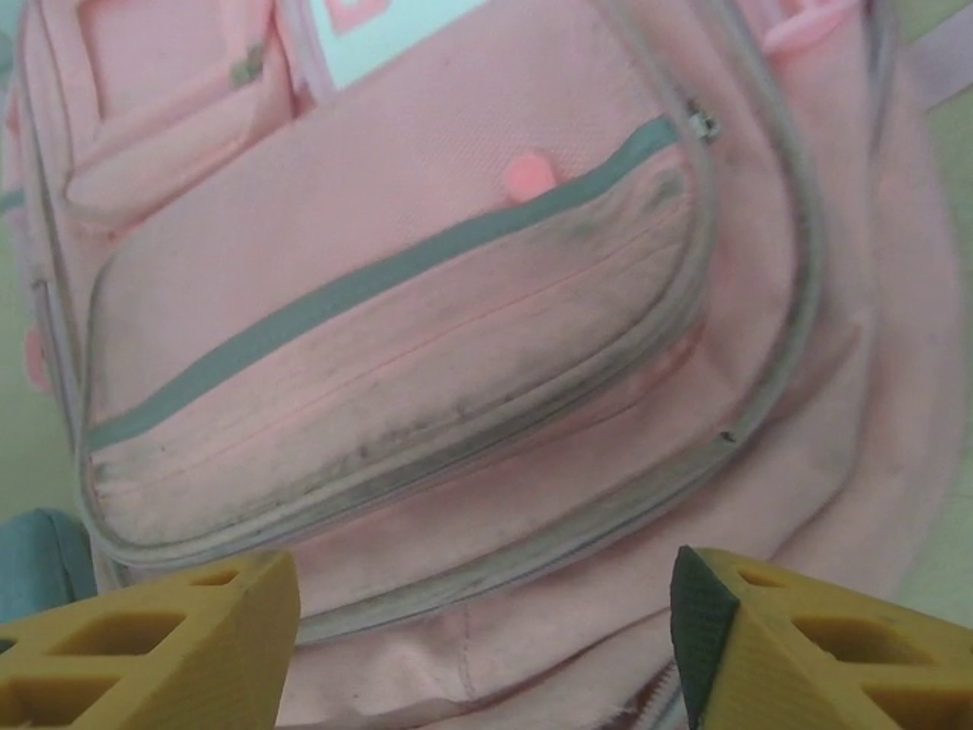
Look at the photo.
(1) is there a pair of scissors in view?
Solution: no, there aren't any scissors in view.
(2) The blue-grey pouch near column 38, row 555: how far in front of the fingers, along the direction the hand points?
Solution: The forward offset of the blue-grey pouch near column 38, row 555 from the gripper's fingertips along the gripper's axis is 135 millimetres.
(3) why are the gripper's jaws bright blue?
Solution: they're actually yellow, not blue
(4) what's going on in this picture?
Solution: a close-up of a worn, dirty pink backpack with grey trim, with yellow gripper jaws poking in at the bottom corners.
